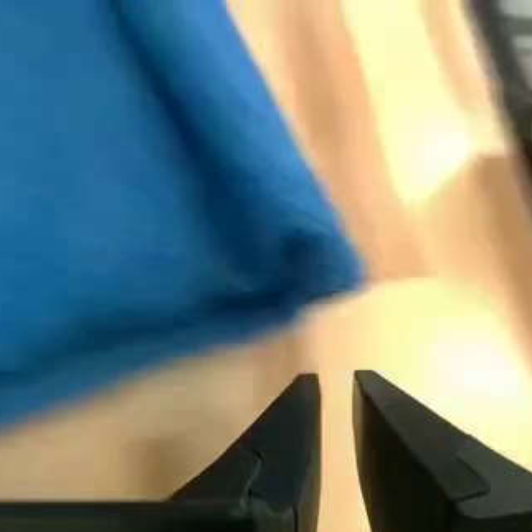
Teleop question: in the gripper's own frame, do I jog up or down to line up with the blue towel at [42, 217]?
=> up
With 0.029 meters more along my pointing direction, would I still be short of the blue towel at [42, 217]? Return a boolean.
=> false
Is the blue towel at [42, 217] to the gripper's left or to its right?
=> left
